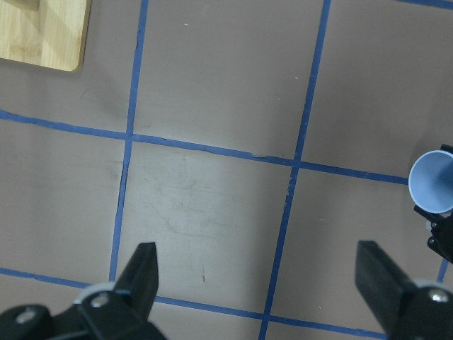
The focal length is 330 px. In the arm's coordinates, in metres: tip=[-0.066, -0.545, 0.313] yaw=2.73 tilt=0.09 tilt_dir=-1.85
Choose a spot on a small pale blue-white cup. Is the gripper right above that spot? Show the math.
Small pale blue-white cup: at (432, 173)
Spot straight below the gripper: (248, 170)
Gap right in the picture ≈ 0.225 m
Gap up in the picture ≈ 0.000 m
Picture right, in the arm's axes = (cos(yaw), sin(yaw)) = (cos(2.73), sin(2.73)) = (-0.916, 0.400)
Picture up, in the arm's axes = (-sin(yaw), cos(yaw)) = (-0.400, -0.916)
Move = gap right × picture right + gap up × picture up = 0.225 × (-0.916, 0.400) + 0.000 × (-0.400, -0.916) = (-0.206, 0.090) m
Target = tip + move = (-0.066, -0.545) + (-0.206, 0.090) = (-0.272, -0.455) m
Length of the move = √((-0.206)² + 0.090²) = 0.225 m
Lined up (within 0.02 m)? 0.225 ≥ 0.02, so no
